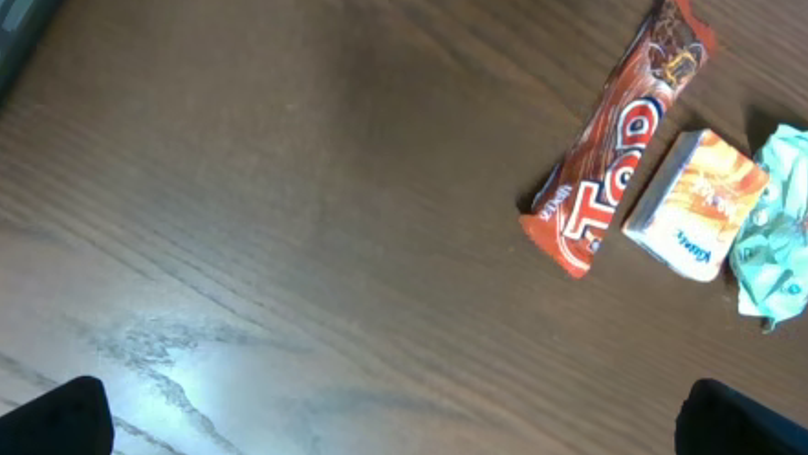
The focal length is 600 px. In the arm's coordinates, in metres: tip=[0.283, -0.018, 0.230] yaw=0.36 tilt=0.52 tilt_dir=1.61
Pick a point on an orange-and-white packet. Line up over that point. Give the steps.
Orange-and-white packet: pixel (574, 210)
Where the gripper would land: (314, 275)
Gap right in the image ≈ 0.141 m
Gap up in the image ≈ 0.039 m
Image right, in the arm's axes = (cos(yaw), sin(yaw)) = (cos(0.36), sin(0.36)) = (0.936, 0.352)
Image up, in the arm's axes = (-sin(yaw), cos(yaw)) = (-0.352, 0.936)
Move = gap right · image right + gap up · image up = 0.141 · (0.936, 0.352) + 0.039 · (-0.352, 0.936) = (0.118, 0.086) m
Goal = tip + move = (0.283, -0.018) + (0.118, 0.086) = (0.401, 0.068) m
Distance to move = √(0.118² + 0.086²) = 0.146 m
Lined up already (within 0.02 m)? 0.146 ≥ 0.02, so no
